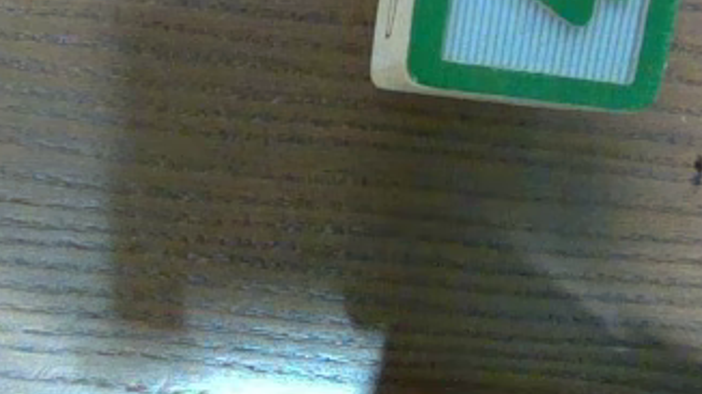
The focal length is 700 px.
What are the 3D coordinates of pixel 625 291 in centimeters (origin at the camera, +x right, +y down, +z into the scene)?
(4.5, 1.6, 12.0)

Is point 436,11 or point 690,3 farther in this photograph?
point 690,3

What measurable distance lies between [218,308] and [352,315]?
22 mm

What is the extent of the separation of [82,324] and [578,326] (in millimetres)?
82

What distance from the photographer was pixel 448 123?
0.113 metres

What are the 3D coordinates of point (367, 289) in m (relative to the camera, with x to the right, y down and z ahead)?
(0.002, 0.015, 0.115)

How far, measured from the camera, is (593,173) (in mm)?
116

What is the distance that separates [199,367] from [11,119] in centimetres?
5.0

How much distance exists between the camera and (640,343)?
4.80 inches

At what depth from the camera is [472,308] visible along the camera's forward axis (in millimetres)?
118

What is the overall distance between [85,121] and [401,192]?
2.01 inches

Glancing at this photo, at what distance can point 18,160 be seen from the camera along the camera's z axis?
10.6 centimetres

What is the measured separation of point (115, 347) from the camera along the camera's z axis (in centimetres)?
11.2

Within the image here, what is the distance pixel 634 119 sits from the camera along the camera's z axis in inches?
4.56

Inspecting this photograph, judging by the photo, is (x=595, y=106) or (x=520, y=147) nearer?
(x=595, y=106)

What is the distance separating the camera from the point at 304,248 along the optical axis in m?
0.113

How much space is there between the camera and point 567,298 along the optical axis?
0.119 meters

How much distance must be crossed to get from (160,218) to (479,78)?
55 mm

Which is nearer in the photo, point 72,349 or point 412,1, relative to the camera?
point 412,1

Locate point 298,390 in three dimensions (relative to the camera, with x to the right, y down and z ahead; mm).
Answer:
(-9, 33, 116)

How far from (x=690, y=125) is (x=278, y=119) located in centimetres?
6.5
